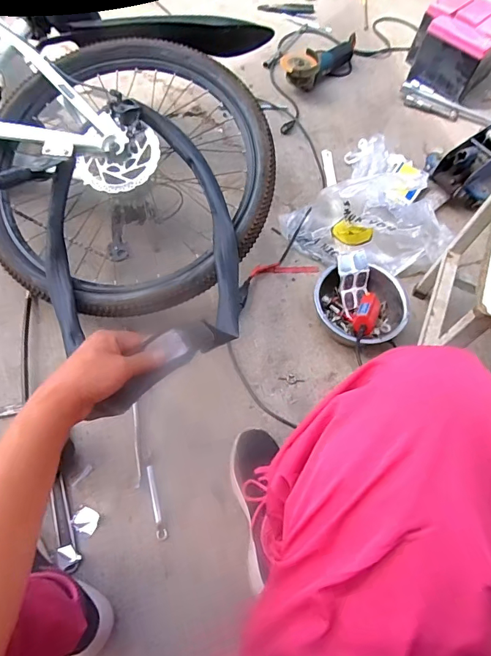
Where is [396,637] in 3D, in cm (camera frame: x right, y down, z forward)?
(10.7, 22.0, 30.6)

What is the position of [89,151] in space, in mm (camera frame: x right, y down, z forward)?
(-288, -326, 795)

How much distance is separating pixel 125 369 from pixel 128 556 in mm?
386

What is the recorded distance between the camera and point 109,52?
36.07 inches

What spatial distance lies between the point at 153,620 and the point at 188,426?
28.6 centimetres

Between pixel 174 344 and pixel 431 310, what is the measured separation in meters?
0.482

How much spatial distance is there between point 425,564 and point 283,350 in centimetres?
57.8

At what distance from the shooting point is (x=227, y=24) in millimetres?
946

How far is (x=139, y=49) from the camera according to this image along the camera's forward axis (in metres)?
0.902

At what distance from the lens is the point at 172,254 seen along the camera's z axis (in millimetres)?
955

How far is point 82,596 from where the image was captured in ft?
1.895

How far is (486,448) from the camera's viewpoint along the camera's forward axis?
0.912 ft

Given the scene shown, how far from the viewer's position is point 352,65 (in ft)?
4.332

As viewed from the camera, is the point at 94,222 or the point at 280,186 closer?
the point at 94,222

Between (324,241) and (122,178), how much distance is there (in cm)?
43.8

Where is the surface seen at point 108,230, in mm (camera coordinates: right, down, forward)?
(-275, -195, 866)

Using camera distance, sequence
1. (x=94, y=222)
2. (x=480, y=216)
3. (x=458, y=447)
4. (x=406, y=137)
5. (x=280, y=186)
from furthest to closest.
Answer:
1. (x=406, y=137)
2. (x=280, y=186)
3. (x=94, y=222)
4. (x=480, y=216)
5. (x=458, y=447)

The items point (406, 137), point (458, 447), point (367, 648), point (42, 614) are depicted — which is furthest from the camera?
point (406, 137)

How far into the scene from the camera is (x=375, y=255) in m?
0.948

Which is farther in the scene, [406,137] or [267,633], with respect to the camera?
[406,137]

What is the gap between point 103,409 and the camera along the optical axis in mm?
484

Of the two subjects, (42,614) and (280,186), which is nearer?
(42,614)

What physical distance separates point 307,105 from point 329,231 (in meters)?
0.493
